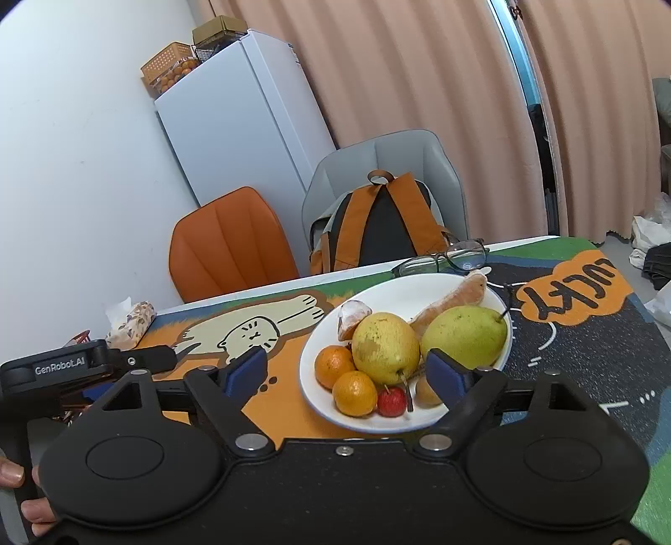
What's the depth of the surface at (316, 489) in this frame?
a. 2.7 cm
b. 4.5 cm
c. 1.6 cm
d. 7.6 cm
b.
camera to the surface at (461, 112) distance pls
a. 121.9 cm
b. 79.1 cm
a.
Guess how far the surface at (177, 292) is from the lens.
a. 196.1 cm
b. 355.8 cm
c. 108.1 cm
c.
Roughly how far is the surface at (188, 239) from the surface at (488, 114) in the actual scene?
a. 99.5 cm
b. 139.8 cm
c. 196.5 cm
b.
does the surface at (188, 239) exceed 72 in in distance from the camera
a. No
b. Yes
a.
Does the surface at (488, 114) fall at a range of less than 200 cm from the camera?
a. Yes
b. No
a.
